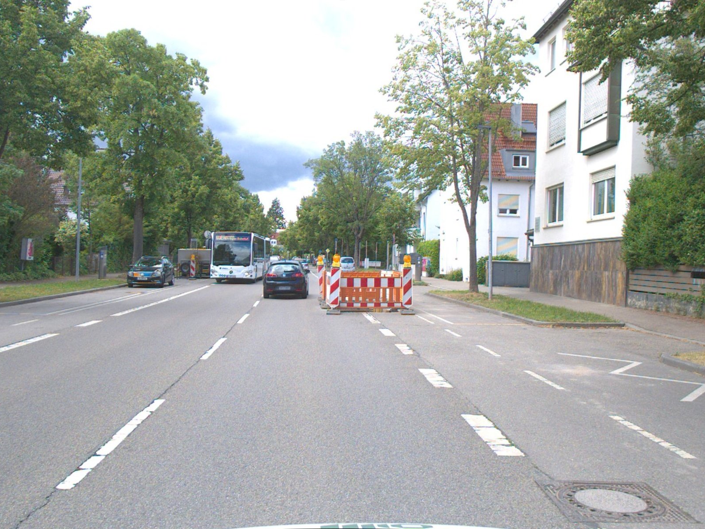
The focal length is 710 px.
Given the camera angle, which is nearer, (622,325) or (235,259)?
(622,325)

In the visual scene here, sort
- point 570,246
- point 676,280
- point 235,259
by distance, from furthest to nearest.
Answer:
point 235,259
point 570,246
point 676,280

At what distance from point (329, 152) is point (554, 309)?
59.9 meters

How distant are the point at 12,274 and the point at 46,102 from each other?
55.3 ft

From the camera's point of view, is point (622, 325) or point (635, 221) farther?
point (635, 221)

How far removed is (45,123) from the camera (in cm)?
2349

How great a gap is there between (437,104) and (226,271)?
63.5ft

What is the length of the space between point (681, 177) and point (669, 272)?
249cm

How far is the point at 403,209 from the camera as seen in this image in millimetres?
50260

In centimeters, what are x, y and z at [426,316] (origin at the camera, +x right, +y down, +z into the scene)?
(207, 139, 1987)

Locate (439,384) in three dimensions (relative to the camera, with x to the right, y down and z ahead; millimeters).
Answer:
(1085, 1437, 8961)

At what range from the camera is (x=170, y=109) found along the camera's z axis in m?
41.9

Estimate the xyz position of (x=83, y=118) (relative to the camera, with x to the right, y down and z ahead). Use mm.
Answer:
(-7415, -3848, 19484)

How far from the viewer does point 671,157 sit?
19314mm

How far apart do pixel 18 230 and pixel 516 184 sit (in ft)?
99.1

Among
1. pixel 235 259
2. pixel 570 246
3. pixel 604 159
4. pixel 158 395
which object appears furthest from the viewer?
pixel 235 259

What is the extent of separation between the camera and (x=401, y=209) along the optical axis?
50110 mm

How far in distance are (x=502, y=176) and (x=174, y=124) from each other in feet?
69.3

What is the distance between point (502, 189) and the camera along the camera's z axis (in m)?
47.1

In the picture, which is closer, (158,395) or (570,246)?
(158,395)

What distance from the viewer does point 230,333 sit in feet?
49.3

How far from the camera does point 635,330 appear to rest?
16569 mm

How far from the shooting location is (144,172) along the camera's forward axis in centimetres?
4266
